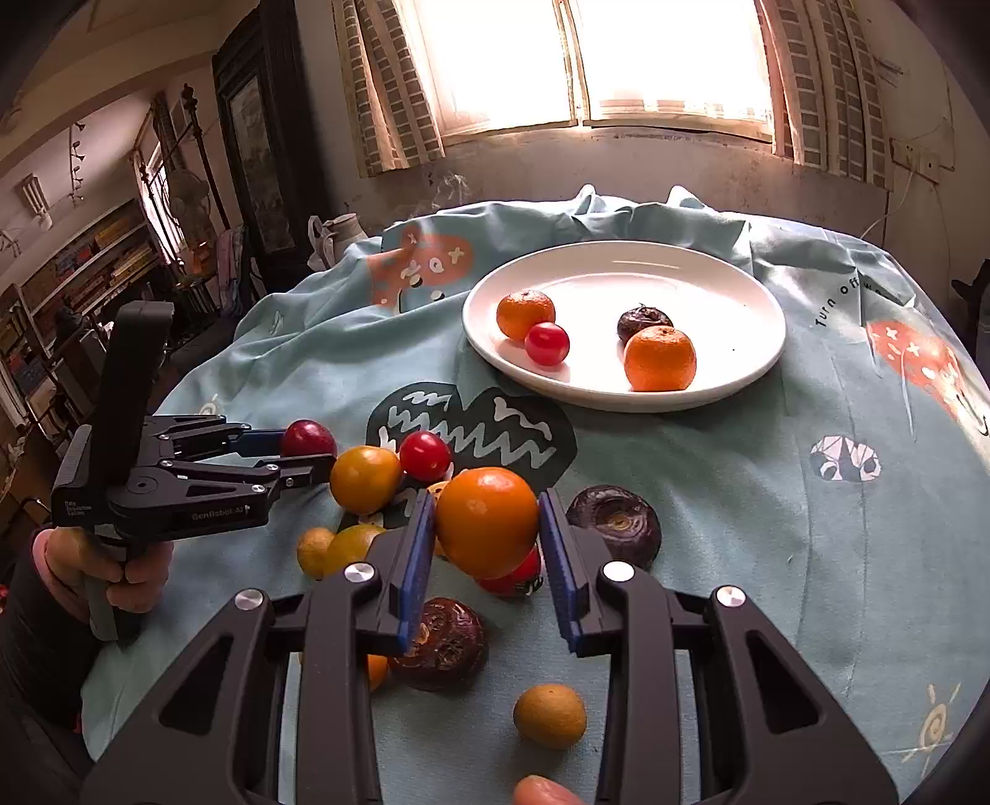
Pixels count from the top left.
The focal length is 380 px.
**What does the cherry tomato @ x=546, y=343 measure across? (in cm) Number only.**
3

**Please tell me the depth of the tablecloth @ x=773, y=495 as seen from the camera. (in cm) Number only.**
15

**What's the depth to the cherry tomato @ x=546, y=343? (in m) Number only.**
0.25

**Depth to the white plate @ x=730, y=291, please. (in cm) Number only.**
28

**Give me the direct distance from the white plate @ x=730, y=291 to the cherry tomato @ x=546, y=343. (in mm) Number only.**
194

